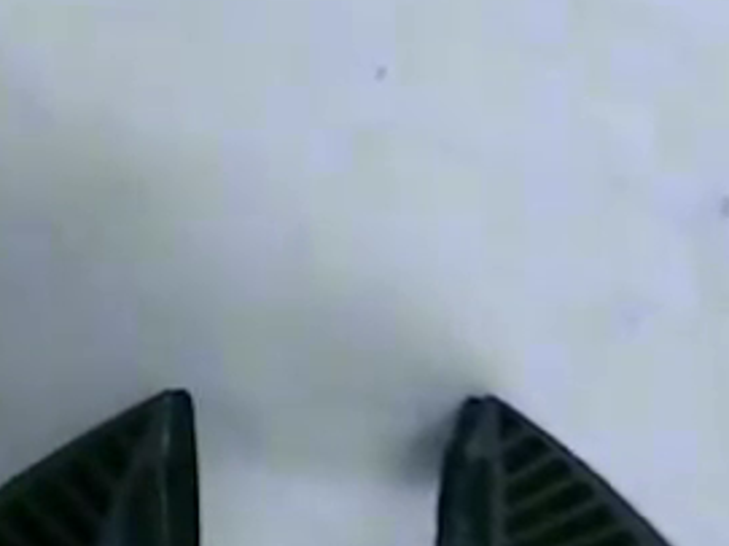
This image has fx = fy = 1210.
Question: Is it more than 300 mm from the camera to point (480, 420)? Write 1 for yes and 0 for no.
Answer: 0

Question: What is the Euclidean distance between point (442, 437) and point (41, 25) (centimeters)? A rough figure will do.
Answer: approx. 6 cm

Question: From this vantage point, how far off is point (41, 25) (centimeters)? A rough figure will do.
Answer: approx. 12 cm

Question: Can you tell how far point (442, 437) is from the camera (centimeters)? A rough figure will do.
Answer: approx. 14 cm

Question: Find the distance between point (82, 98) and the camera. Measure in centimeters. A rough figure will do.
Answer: approx. 12 cm

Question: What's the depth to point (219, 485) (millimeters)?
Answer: approx. 139 mm

